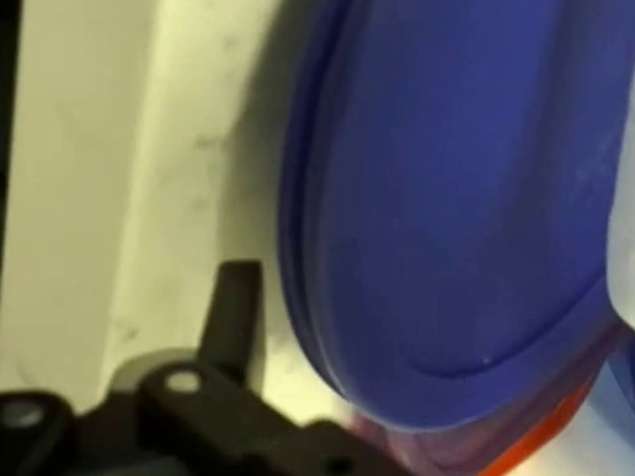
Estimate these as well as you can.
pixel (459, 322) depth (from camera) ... 231 mm
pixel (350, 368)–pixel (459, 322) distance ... 46 mm
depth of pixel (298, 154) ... 163 mm
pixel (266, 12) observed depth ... 157 mm
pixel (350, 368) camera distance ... 196 mm
